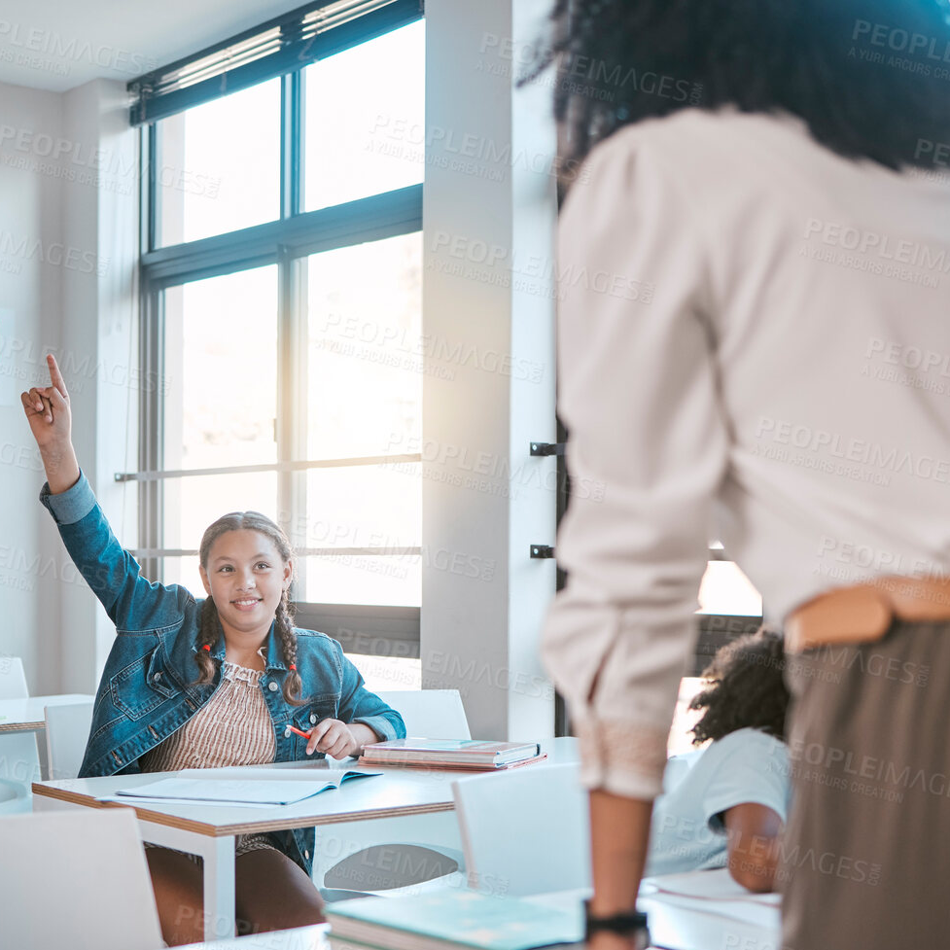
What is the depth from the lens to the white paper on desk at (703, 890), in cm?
189.9
